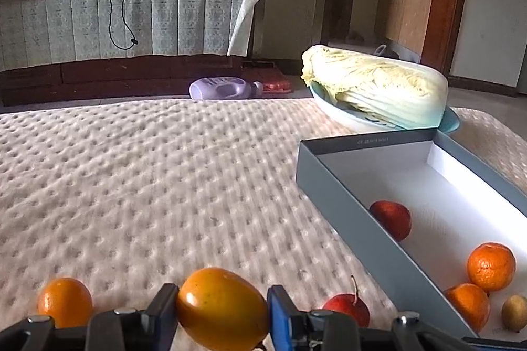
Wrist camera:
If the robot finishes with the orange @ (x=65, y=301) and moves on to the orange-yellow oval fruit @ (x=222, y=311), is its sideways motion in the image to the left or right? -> right
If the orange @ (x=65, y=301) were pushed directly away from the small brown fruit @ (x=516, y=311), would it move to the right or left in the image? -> left
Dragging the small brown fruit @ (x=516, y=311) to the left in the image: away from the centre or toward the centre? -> toward the centre
